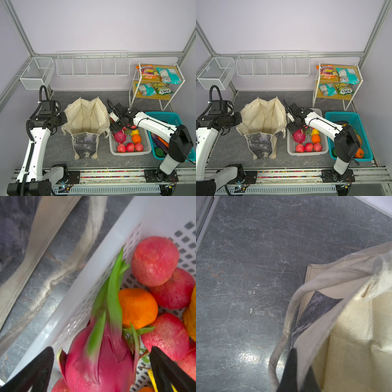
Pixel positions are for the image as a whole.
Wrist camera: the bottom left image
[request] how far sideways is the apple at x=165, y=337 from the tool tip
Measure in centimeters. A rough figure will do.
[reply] 8 cm right
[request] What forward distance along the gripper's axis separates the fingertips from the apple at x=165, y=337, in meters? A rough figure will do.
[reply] Approximately 0.04 m
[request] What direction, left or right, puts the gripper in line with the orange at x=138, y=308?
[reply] Right
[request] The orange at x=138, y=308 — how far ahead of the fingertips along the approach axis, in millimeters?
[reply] Approximately 49 mm
